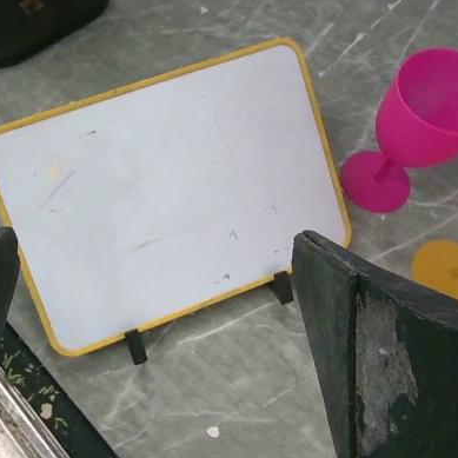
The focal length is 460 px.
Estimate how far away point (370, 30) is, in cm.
60.0
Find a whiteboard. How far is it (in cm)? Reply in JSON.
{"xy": [157, 197], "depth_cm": 41.1}
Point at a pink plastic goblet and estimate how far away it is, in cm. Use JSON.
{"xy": [444, 98], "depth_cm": 39.9}
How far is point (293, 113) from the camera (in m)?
0.425
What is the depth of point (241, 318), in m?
0.446
